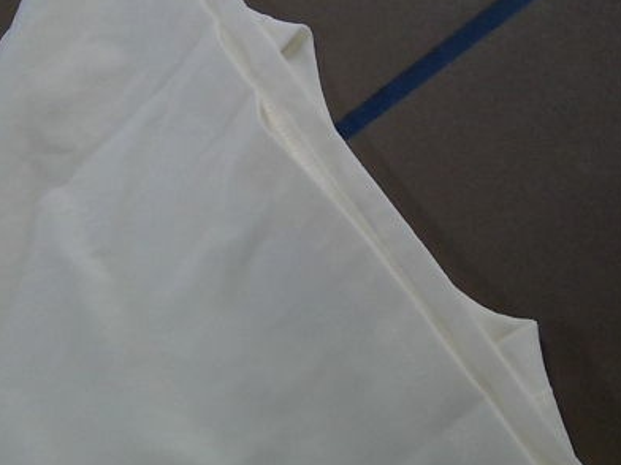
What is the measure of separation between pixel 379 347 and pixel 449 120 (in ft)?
0.295

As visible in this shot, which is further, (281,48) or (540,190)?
(281,48)

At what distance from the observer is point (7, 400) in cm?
33.9

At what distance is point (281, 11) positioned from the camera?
0.336 meters

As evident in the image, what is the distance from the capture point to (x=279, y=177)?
0.992ft

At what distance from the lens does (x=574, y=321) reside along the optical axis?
238 mm

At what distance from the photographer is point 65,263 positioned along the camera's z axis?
13.78 inches

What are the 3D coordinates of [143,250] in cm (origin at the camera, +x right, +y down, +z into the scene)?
(-7.5, 0.8, 32.9)

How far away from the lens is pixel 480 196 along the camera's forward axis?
0.871 feet

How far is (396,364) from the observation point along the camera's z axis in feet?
0.838

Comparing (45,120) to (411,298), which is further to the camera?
(45,120)

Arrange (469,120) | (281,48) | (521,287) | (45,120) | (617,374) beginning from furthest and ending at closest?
(45,120) > (281,48) > (469,120) > (521,287) > (617,374)

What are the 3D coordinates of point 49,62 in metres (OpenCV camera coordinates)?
(-0.142, -0.093, 0.403)

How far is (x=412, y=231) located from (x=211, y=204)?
93 millimetres

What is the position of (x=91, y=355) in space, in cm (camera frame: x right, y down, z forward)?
(-9.8, 5.5, 32.4)

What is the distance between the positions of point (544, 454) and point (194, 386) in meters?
0.138

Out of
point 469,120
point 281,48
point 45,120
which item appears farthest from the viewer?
point 45,120

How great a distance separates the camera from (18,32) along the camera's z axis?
425 millimetres

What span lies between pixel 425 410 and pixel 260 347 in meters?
0.072

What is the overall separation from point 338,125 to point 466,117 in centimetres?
5.4

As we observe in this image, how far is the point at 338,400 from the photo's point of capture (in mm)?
262

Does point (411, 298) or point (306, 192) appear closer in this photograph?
point (411, 298)

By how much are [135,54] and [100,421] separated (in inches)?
7.17
